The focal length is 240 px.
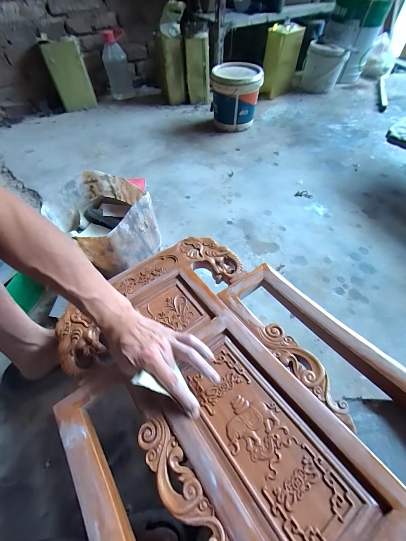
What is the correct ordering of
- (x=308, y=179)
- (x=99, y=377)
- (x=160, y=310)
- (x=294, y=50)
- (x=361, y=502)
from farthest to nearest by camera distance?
(x=294, y=50) > (x=308, y=179) > (x=160, y=310) > (x=99, y=377) > (x=361, y=502)

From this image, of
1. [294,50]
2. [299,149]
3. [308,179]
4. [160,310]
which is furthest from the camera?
[294,50]

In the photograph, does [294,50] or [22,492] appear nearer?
[22,492]

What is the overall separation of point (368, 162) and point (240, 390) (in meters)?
0.993

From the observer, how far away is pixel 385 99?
1192 millimetres

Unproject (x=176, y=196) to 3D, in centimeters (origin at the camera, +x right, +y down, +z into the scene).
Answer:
(-9.0, -25.3, 82.7)

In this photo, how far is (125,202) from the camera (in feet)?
2.186

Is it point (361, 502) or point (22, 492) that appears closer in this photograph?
point (361, 502)

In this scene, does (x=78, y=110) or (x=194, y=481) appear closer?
(x=194, y=481)

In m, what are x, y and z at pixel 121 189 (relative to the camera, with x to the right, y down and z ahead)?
(-0.215, -0.212, 0.639)

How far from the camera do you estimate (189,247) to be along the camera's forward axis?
52.5cm

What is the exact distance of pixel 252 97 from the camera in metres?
0.947

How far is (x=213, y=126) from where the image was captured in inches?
42.01

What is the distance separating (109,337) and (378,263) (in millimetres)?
682

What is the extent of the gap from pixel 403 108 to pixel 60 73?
159.7cm

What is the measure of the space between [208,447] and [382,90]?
68.64 inches

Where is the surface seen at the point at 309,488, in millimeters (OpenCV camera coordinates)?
(117, 239, 265)

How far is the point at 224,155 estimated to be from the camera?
0.961m

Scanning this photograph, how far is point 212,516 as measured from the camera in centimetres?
25.8

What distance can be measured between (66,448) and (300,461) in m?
0.294

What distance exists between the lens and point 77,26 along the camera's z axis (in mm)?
1139

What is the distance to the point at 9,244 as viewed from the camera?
28.7 centimetres

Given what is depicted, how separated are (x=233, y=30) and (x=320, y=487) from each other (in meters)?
1.577
